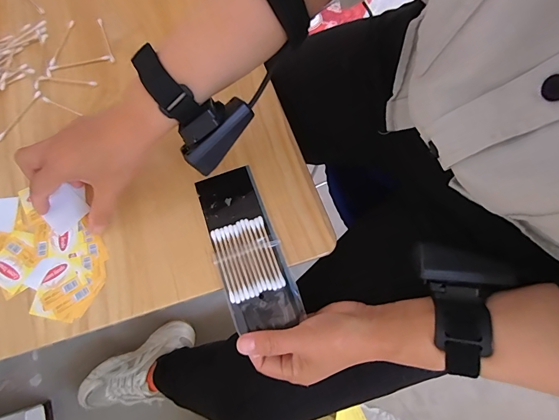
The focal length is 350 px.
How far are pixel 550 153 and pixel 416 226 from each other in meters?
0.20

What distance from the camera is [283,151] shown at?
37.7 centimetres

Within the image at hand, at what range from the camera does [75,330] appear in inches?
11.80

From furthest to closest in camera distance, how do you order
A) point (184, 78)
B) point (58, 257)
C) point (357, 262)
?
point (357, 262) → point (58, 257) → point (184, 78)

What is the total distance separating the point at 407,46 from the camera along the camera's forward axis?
340 mm

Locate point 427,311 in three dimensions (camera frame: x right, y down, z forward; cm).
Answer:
(11.7, 8.0, 28.8)

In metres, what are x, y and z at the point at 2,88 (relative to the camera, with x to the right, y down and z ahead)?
(-0.324, -0.142, 0.375)

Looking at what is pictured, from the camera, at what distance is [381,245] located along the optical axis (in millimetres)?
385

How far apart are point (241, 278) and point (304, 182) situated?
12.0 centimetres

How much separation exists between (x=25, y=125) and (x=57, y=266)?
0.563ft

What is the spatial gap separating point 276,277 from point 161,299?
0.11 m

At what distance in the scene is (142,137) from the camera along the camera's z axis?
274mm

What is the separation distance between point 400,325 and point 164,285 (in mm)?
207

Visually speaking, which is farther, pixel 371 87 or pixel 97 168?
pixel 371 87

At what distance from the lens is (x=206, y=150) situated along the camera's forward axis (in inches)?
11.49

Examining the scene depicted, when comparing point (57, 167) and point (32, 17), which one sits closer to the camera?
point (57, 167)

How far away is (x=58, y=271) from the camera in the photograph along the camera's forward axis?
31.3 centimetres

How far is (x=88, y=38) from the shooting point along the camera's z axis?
0.41m

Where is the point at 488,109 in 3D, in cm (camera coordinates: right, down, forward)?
(11.3, -5.5, 20.1)

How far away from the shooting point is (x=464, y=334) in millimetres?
267

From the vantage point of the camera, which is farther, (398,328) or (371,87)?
(371,87)

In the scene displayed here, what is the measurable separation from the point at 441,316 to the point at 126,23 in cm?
47.3

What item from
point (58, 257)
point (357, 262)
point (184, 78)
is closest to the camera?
point (184, 78)
